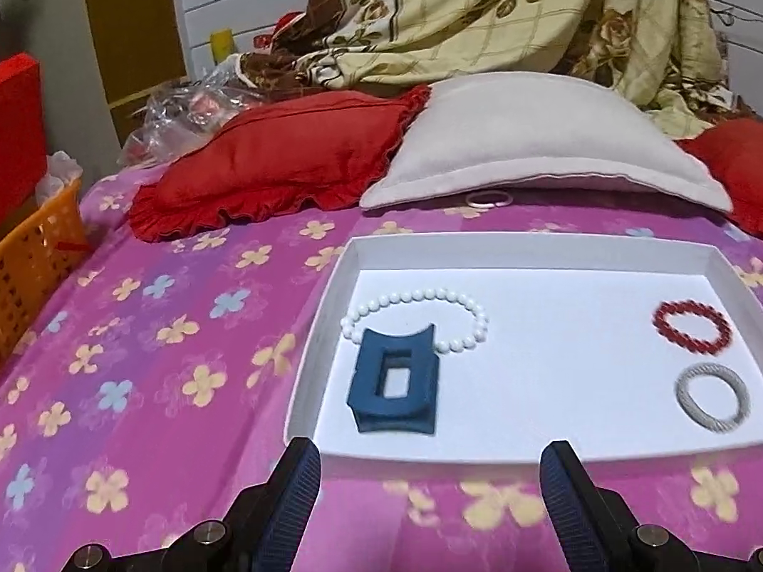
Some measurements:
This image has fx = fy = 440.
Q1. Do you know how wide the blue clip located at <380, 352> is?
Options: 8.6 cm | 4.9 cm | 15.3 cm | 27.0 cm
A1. 4.9 cm

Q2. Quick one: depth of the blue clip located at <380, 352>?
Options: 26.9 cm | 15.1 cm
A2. 26.9 cm

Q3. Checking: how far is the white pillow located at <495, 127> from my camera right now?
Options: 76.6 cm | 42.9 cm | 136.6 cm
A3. 42.9 cm

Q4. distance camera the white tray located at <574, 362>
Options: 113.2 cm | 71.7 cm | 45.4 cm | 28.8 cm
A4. 28.8 cm

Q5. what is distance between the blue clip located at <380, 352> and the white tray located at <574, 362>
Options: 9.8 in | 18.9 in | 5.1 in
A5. 5.1 in

